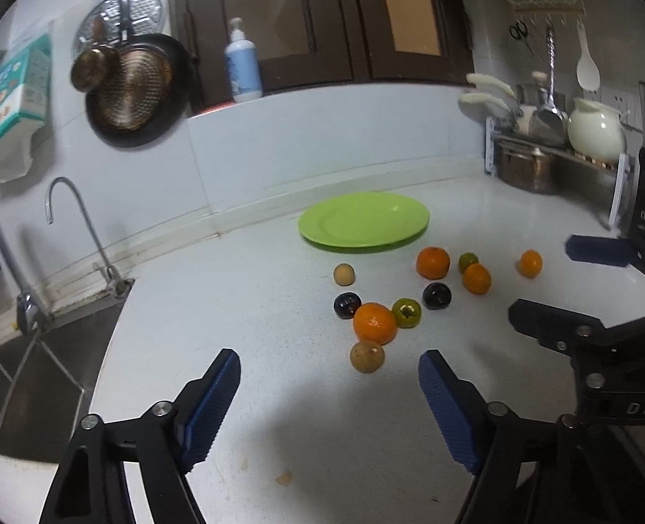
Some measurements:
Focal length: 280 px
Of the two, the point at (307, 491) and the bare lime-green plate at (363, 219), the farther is the bare lime-green plate at (363, 219).
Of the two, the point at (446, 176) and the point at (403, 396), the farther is the point at (446, 176).
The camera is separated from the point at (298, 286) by 34 centimetres.
